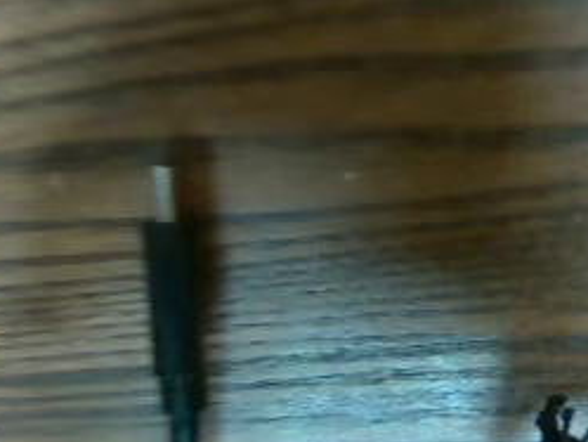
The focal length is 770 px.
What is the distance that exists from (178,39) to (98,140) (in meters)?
0.019

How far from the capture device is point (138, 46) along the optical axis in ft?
0.330

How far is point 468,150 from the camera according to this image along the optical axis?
0.100 metres

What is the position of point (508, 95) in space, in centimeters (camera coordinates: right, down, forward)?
(2.7, -1.6, 9.7)

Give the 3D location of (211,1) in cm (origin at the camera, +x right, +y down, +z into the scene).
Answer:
(-1.1, -2.8, 9.8)

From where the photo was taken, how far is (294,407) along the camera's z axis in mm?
116

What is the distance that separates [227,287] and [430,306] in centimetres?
2.9

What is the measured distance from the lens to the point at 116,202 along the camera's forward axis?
109 mm

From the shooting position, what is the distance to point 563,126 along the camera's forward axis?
3.85 inches

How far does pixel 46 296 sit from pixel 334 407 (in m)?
0.046

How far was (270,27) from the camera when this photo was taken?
0.321 feet

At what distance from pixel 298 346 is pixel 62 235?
0.038m

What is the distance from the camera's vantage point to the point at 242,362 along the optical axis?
11.5 centimetres

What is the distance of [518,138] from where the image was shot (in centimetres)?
9.9

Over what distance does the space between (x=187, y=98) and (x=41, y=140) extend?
0.074 ft

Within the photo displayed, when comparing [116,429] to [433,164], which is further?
[116,429]

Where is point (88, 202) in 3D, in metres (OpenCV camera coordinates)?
(-0.030, -0.003, 0.109)

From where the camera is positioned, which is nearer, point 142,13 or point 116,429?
point 142,13

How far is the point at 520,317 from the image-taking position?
0.107 meters
